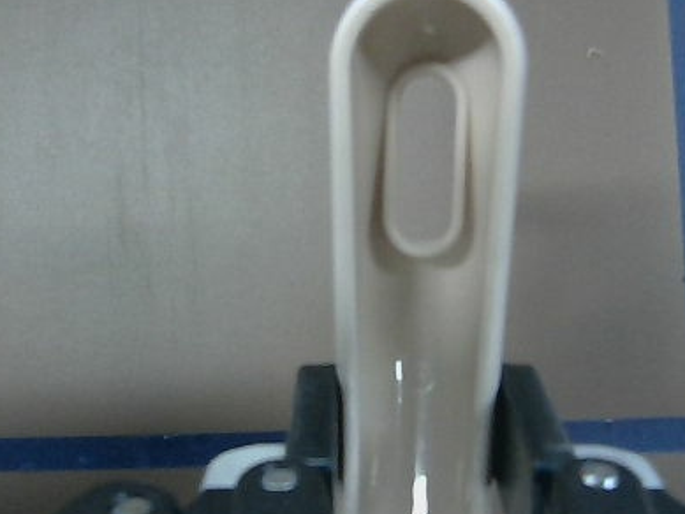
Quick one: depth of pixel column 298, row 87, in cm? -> 24.0
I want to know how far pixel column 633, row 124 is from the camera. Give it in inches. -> 9.0
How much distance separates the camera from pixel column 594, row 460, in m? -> 0.111
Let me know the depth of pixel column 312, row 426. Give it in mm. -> 126
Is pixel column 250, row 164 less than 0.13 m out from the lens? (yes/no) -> no
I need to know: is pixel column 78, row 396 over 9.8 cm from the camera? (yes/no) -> yes
